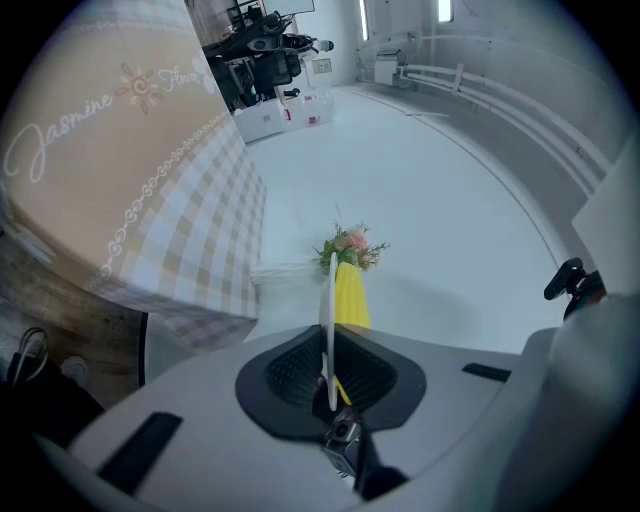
Input: How far apart are the spot at (249, 196) and the spot at (317, 183) in real space, point to point in centimeters? Roughly is fine.
Output: 33
Input: Find the distance between the spot at (249, 196) and the camera. I need it in centimeters. Roughly is fine.
Output: 50
Input: In this picture, how far from the camera is the spot at (390, 295) in centimeters? Roughly is fine.
Output: 40
Input: how far away is the spot at (231, 273) from the spot at (236, 123)
I need it in centimeters. Roughly is fine.
Output: 153
